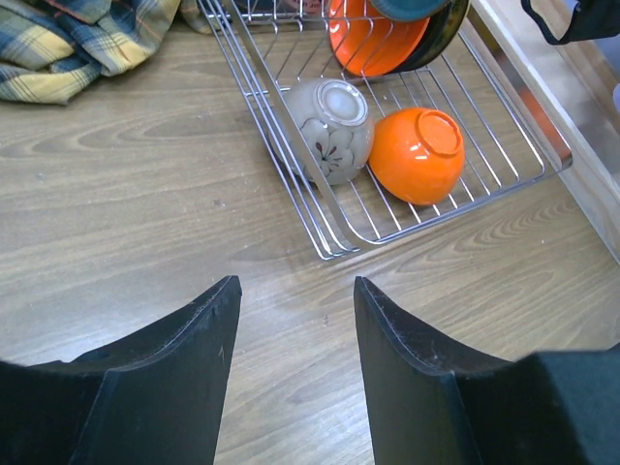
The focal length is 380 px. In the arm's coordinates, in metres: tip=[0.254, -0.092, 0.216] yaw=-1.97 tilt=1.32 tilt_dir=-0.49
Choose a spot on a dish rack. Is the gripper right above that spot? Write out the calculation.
Dish rack: pixel (274, 48)
Where the gripper would land: (224, 352)
Gap right in the picture ≈ 0.025 m
Gap up in the picture ≈ 0.364 m
Picture right, in the arm's axes = (cos(yaw), sin(yaw)) = (cos(-1.97), sin(-1.97)) = (-0.389, -0.921)
Picture up, in the arm's axes = (-sin(yaw), cos(yaw)) = (0.921, -0.389)
Move = gap right · picture right + gap up · picture up = 0.025 · (-0.389, -0.921) + 0.364 · (0.921, -0.389) = (0.326, -0.165) m
New position = tip + move = (0.254, -0.092) + (0.326, -0.165) = (0.580, -0.257) m
Length of the move = √(0.326² + (-0.165)²) = 0.365 m
Lined up (within 0.02 m)? 0.365 ≥ 0.02, so no
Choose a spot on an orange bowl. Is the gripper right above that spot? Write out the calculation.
Orange bowl: pixel (371, 44)
Where the gripper would land: (224, 352)
Gap right in the picture ≈ 0.134 m
Gap up in the picture ≈ 0.359 m
Picture right, in the arm's axes = (cos(yaw), sin(yaw)) = (cos(-1.97), sin(-1.97)) = (-0.389, -0.921)
Picture up, in the arm's axes = (-sin(yaw), cos(yaw)) = (0.921, -0.389)
Move = gap right · picture right + gap up · picture up = 0.134 · (-0.389, -0.921) + 0.359 · (0.921, -0.389) = (0.279, -0.263) m
New position = tip + move = (0.254, -0.092) + (0.279, -0.263) = (0.533, -0.355) m
Length of the move = √(0.279² + (-0.263)²) = 0.383 m
Lined up (within 0.02 m)? 0.383 ≥ 0.02, so no
